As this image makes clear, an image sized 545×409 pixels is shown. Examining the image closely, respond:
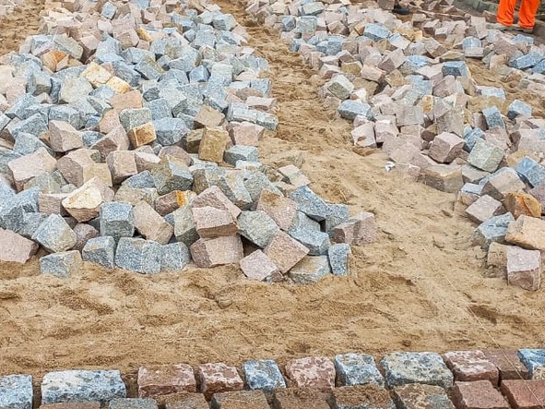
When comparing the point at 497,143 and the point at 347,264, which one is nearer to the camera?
the point at 347,264

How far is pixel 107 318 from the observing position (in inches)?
126

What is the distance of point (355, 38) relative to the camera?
7.48 m

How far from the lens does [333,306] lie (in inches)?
137

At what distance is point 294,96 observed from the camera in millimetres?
6133

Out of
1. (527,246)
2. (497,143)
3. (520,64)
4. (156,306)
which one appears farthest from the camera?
(520,64)

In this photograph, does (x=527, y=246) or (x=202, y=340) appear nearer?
(x=202, y=340)

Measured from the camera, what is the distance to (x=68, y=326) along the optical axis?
10.2 ft

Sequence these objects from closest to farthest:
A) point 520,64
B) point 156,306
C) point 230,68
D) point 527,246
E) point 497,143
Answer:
1. point 156,306
2. point 527,246
3. point 497,143
4. point 230,68
5. point 520,64

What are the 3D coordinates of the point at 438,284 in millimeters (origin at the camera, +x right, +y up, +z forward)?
(884, -431, 3766)

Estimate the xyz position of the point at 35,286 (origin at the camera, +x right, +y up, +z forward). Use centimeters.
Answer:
(-119, -41, 333)

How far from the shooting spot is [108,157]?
13.9 feet

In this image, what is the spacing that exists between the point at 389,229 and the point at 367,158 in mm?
1004

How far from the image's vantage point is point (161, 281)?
3512 millimetres

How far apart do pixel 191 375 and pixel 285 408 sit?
1.37 ft

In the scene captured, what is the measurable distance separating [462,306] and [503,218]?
807mm

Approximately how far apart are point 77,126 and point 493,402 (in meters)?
3.18

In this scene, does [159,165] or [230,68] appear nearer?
[159,165]

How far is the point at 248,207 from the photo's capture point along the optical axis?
13.1 feet

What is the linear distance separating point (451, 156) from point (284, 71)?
2.28m

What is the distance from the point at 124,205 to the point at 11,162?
93cm

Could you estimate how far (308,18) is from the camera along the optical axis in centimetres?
797

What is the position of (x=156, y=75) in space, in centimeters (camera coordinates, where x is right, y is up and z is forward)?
(-101, 112, 585)
